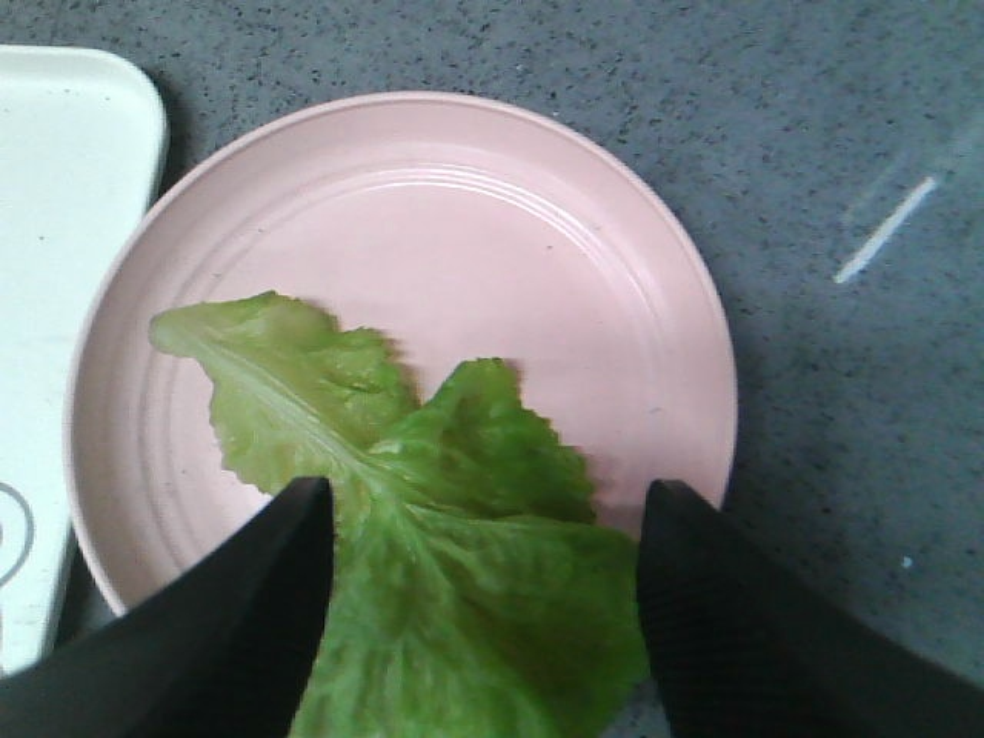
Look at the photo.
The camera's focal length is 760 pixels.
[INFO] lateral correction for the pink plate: Left.
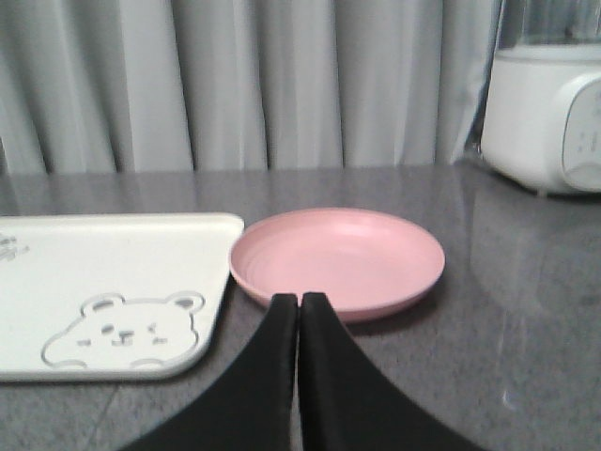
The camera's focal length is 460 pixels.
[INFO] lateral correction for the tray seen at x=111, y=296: Left.
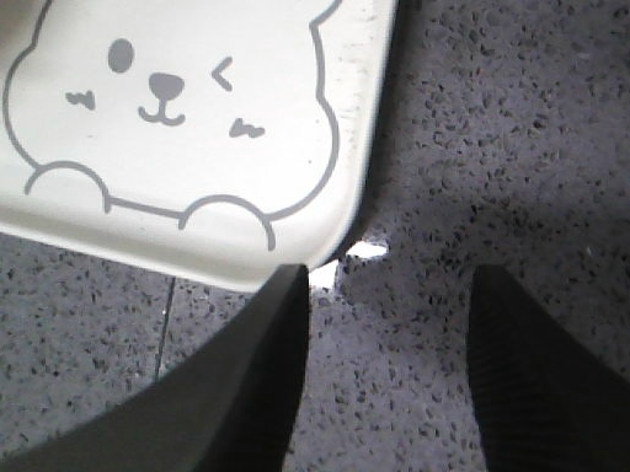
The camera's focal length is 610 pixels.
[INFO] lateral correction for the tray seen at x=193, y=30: Left.
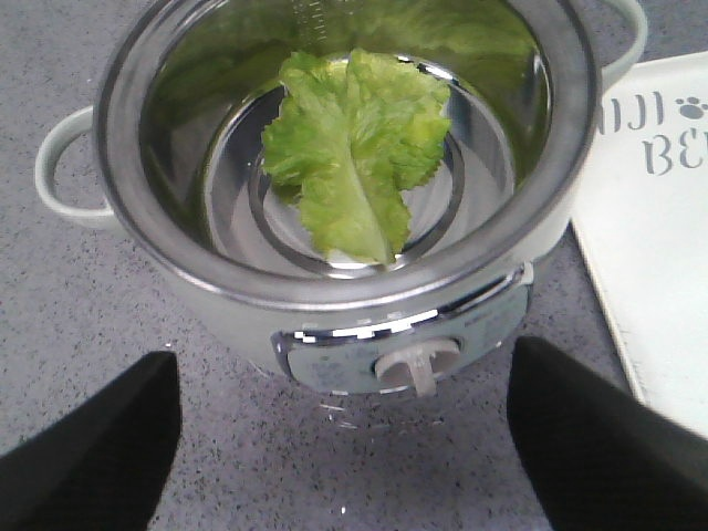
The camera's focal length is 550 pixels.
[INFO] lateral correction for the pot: Left.
